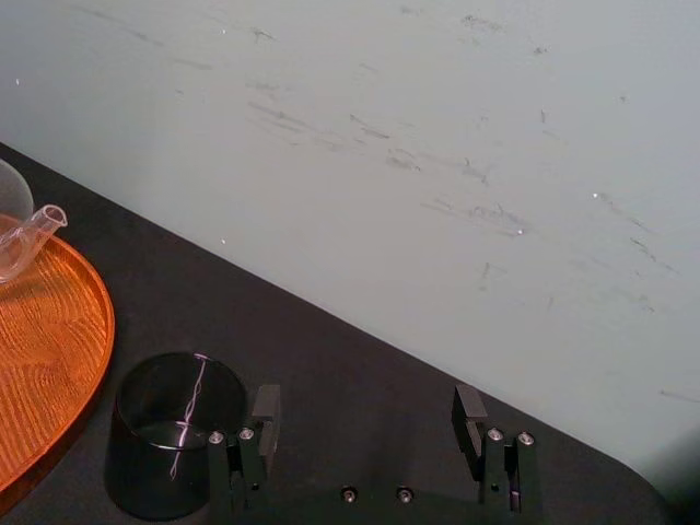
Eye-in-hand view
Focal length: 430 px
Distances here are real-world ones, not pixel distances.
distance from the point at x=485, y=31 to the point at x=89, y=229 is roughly forty-one centimetres
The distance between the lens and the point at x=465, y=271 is forty centimetres.
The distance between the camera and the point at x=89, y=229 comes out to forty-three centimetres.
